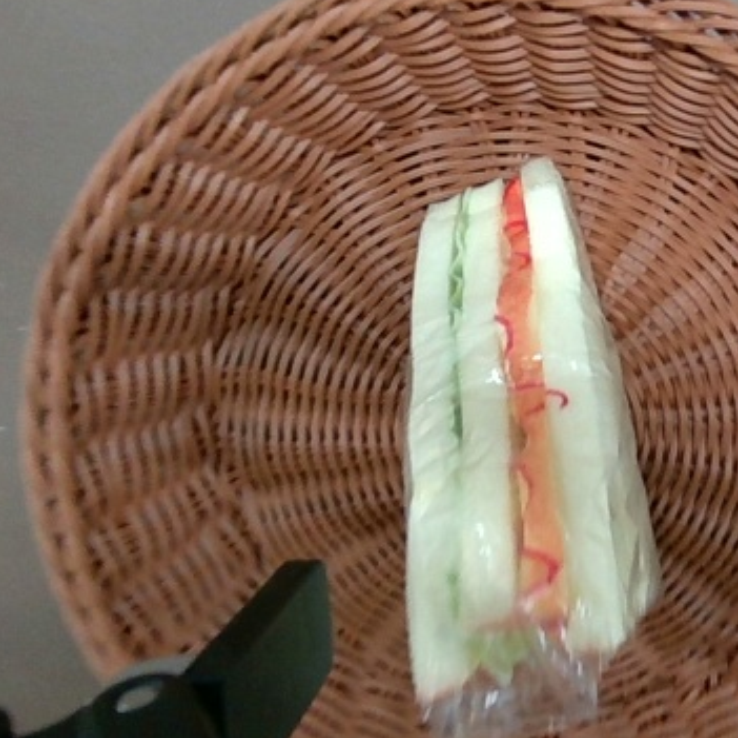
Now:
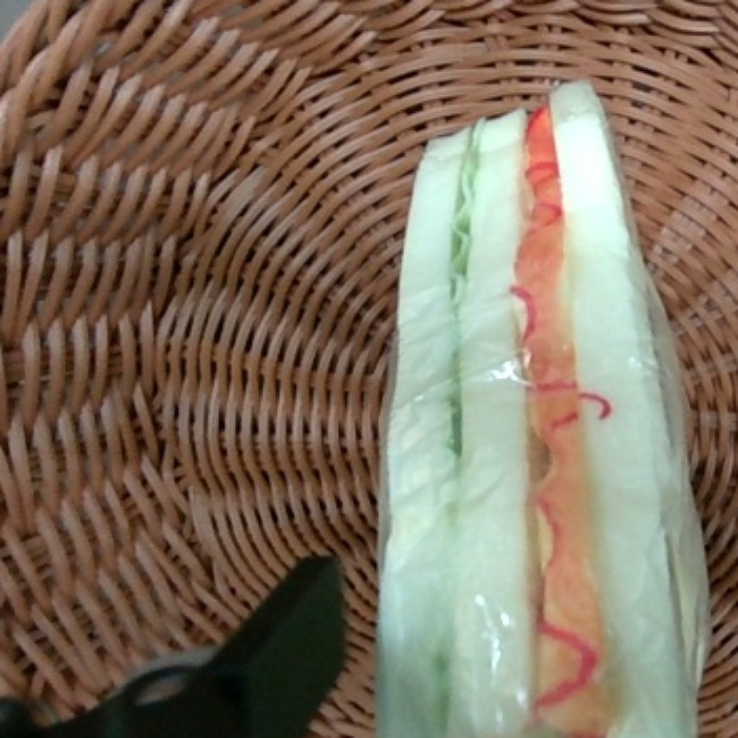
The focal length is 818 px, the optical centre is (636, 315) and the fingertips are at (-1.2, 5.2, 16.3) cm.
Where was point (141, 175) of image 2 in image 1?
[206, 239]
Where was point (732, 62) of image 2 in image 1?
[663, 135]
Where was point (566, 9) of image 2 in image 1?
[532, 99]
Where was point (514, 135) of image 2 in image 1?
[494, 200]
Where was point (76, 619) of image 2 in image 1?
[159, 591]
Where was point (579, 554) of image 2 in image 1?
[546, 498]
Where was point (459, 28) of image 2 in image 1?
[449, 116]
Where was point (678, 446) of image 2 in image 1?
[618, 425]
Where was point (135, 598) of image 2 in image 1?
[202, 576]
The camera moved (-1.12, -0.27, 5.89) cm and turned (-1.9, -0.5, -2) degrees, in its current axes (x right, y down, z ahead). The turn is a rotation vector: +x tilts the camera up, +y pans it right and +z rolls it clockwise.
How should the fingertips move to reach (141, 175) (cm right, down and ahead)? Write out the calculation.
In image 1: (206, 239)
Lens distortion: small
Corrected for the turn = (206, 239) rotated by (1.9, 0.5, 2) degrees = (217, 197)
Disparity in x = 217 - 141 = 76 px
Pixels from centre = 217 - 636 = -419 px
Depth = (focal length × move right - pixels from centre × move ahead) / disparity = (818 × (-1.12) - (-419) × 5.89) / 76 = (-916.16 - (-2467.91)) / 76 = 1551.75 / 76 = 20.4 cm
Right of the camera ≈ -12.5 cm
Down from the camera ≈ -3.5 cm
From the fingertips = (right, down, depth) - fingertips = (-12.5, -3.5, 20.4) - (-1.2, 5.2, 16.3) = (-11.3, -8.7, 4.1) cm
Between the fingers? no
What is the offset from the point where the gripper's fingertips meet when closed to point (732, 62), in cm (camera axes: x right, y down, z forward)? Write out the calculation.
In image 1: (663, 135)
Lens distortion: small
Corrected for the turn = (663, 135) rotated by (1.9, 0.5, 2) degrees = (677, 107)
Disparity in x = 677 - 732 = -55 px
Pixels from centre = 677 - 636 = 41 px
Depth = (focal length × move right - pixels from centre × move ahead) / disparity = (818 × (-1.12) - 41 × 5.89) / (-55) = (-916.16 - 241.49) / (-55) = -1157.65 / (-55) = 21.0 cm
Right of the camera = (x - centre x) × depth / focal length = (732 - 636) × 21.0 / 818 = 2.5 cm
Down from the camera = (y - centre y) × depth / focal length = (62 - 315) × 21.0 / 818 = -6.5 cm
From the fingertips = (right, down, depth) - fingertips = (2.5, -6.5, 21.0) - (-1.2, 5.2, 16.3) = (3.7, -11.7, 4.7) cm
Between the fingers? no
